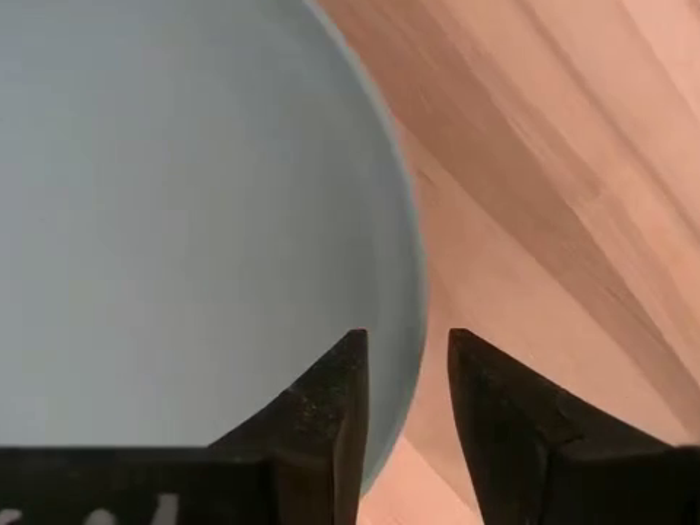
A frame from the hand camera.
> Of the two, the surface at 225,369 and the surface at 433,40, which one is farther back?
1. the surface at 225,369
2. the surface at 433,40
1
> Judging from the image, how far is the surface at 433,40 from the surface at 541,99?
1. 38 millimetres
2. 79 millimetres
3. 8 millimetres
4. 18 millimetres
1
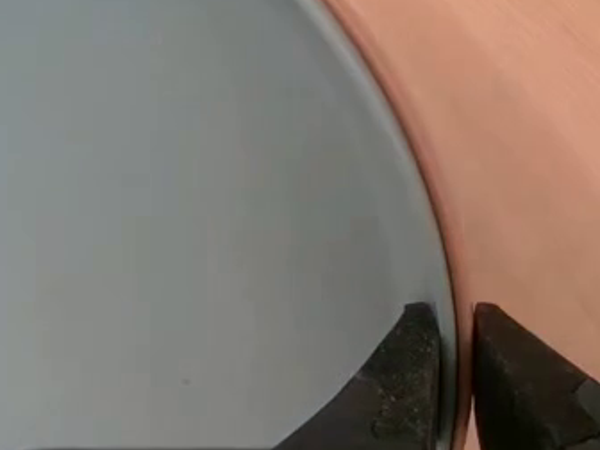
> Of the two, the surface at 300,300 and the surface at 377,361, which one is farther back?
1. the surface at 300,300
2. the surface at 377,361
1
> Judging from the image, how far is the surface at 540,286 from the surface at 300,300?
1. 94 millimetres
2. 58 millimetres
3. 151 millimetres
1
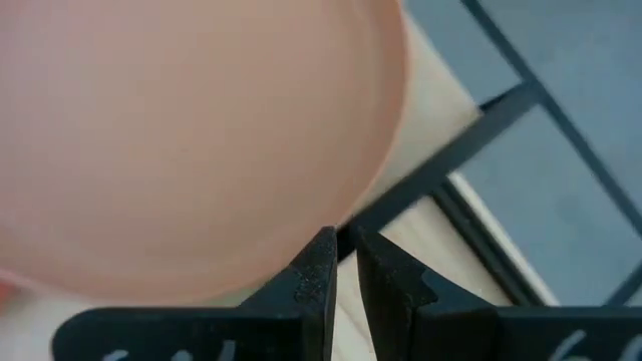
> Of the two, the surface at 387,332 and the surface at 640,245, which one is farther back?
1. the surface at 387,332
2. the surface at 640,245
2
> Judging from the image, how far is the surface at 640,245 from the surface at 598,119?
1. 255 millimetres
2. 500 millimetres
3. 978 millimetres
2
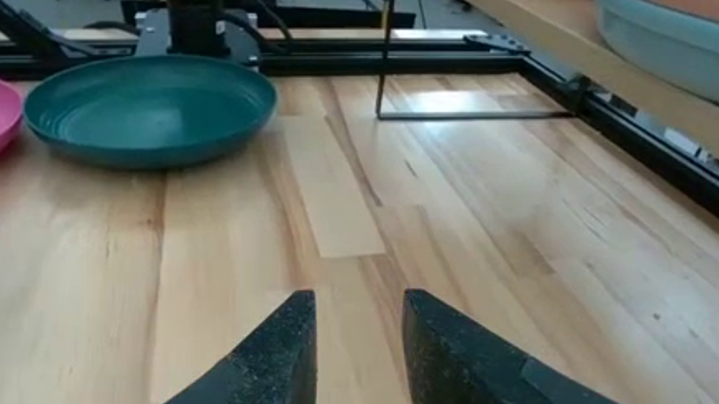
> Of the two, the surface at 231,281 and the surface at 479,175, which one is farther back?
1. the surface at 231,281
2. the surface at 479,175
2
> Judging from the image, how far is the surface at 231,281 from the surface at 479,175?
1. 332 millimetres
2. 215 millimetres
2
